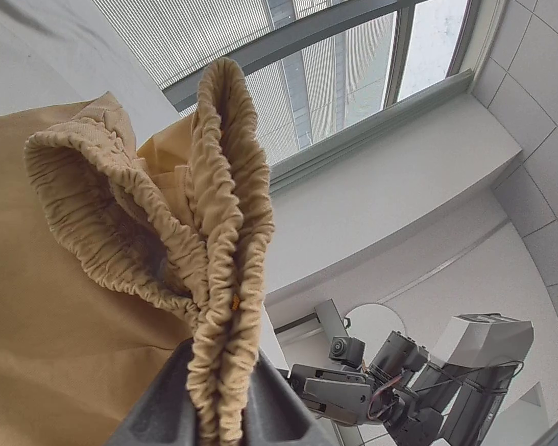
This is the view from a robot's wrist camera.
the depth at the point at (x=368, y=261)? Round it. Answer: 2.6 m.
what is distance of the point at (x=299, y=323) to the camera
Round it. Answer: 2.4 m.
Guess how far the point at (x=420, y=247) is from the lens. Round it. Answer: 2.6 m.
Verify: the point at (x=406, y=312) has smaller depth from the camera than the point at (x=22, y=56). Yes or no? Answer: No.
